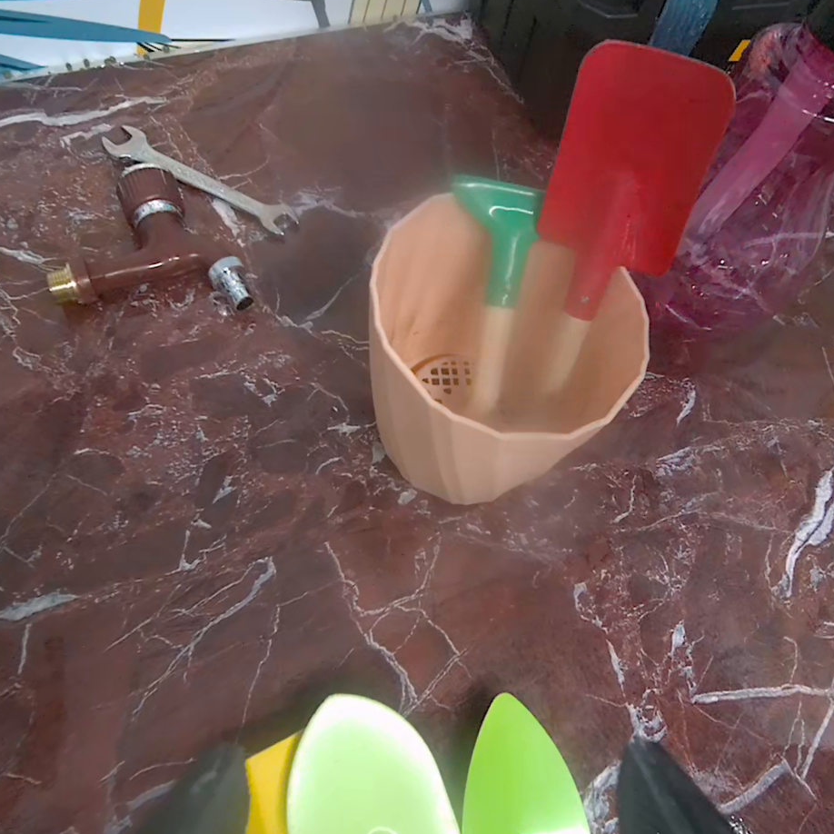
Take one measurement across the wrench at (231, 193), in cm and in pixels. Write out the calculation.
Physical size ≈ 13.3 cm
Opposite edges: (123, 141), (294, 223)
Size in the image = √((294 - 123)² + (223 - 141)²) = 190 px
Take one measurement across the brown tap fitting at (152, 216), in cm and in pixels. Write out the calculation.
Physical size ≈ 7.2 cm
Opposite edges: (150, 282), (154, 166)
Size in the image = √((154 - 150)² + (282 - 166)²) = 116 px
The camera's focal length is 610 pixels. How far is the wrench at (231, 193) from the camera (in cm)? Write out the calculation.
Depth = focal length · physical size / size in the image = 610 · 13.3 / 190 = 42.7 cm
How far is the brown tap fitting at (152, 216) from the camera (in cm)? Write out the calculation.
Depth = focal length · physical size / size in the image = 610 · 7.2 / 116 = 37.9 cm
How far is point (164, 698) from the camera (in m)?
0.303
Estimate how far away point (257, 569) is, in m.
0.338
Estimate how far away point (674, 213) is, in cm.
28.6
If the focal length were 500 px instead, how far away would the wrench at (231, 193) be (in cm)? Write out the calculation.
Depth = focal length · physical size / size in the image = 500 · 13.3 / 190 = 35.0 cm
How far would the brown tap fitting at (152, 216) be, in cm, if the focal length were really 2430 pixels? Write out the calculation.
Depth = focal length · physical size / size in the image = 2430 · 7.2 / 116 = 150.8 cm
